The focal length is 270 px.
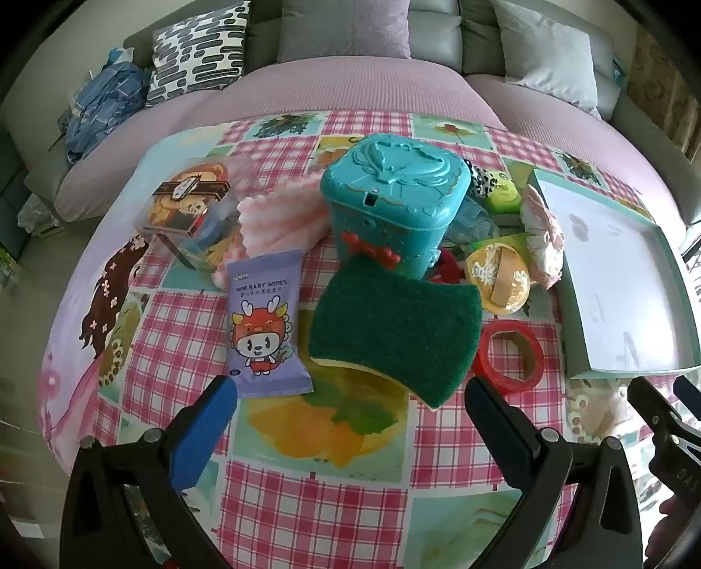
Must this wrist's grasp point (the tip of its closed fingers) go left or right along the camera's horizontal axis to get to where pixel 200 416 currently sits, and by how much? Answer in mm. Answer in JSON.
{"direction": "left", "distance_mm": 50}

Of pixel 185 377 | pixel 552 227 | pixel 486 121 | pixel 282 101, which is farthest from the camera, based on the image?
pixel 282 101

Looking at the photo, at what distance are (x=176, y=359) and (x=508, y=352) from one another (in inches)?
10.20

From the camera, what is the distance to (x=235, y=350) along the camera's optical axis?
17.0 cm

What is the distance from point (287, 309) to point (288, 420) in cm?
7.4

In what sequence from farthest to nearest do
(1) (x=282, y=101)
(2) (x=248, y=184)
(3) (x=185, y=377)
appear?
(1) (x=282, y=101) → (2) (x=248, y=184) → (3) (x=185, y=377)

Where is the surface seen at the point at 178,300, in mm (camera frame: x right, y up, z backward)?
(-154, 0, -208)

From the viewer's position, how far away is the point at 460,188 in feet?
0.443

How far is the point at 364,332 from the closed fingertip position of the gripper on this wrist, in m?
0.028

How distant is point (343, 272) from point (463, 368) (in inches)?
3.64

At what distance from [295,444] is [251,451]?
0.103 ft

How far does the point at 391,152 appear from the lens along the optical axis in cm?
14.6

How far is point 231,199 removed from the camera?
0.683ft

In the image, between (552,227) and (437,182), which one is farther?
(552,227)

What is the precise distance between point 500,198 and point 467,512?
0.852 feet

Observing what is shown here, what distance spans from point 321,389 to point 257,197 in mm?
159

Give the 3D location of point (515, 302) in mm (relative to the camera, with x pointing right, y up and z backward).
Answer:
(111, -1, -155)

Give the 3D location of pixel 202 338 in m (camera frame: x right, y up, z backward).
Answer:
(-0.117, -0.029, -0.190)

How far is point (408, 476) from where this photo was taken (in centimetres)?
14.0

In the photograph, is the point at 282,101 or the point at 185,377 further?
the point at 282,101

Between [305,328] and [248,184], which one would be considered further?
[248,184]

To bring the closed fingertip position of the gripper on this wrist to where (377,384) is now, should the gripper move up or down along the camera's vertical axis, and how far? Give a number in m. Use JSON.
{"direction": "down", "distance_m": 0.020}

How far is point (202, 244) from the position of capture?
0.216 meters

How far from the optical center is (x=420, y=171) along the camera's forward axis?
136 mm

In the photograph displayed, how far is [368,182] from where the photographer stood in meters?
0.136

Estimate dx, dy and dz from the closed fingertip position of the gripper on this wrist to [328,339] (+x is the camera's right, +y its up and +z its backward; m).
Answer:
(-0.012, 0.012, -0.024)

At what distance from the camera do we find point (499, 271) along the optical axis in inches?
6.23
